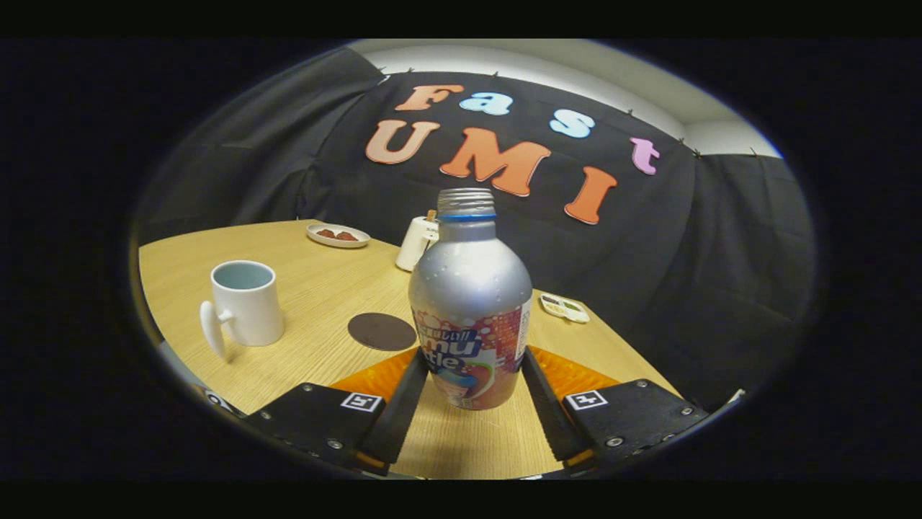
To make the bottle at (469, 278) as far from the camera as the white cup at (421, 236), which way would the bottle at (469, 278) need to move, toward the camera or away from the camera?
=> away from the camera
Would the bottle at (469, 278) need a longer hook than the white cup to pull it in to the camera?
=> no
